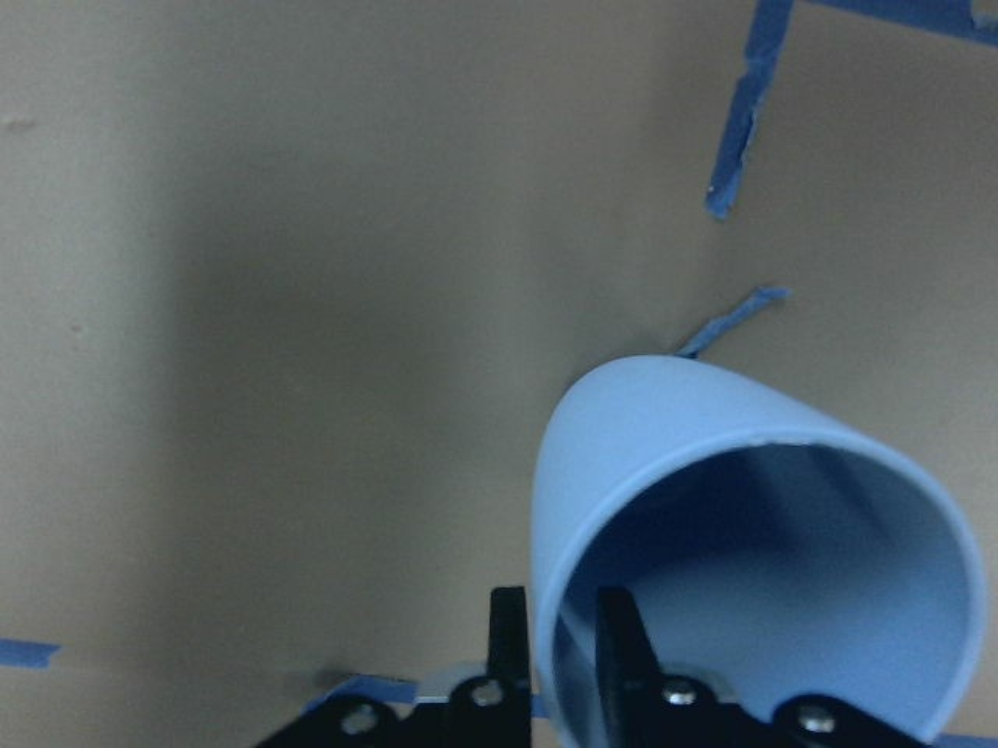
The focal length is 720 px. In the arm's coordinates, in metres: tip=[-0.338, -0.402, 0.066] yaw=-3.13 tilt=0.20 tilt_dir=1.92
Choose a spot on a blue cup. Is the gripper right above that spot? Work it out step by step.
Blue cup: pixel (672, 437)
Where the gripper would land: (559, 635)
Gap right in the picture ~ 0.020 m
Gap up in the picture ~ 0.050 m
Picture right, in the arm's axes = (cos(yaw), sin(yaw)) = (cos(-3.13), sin(-3.13)) = (-1.000, -0.012)
Picture up, in the arm's axes = (-sin(yaw), cos(yaw)) = (0.012, -1.000)
Move = gap right * picture right + gap up * picture up = 0.020 * (-1.000, -0.012) + 0.050 * (0.012, -1.000) = (-0.019, -0.050) m
New position = tip + move = (-0.338, -0.402) + (-0.019, -0.050) = (-0.357, -0.452) m
Distance to move = sqrt((-0.019)**2 + (-0.050)**2) = 0.053 m
Lined up (within 0.02 m)? 0.053 >= 0.02, so no
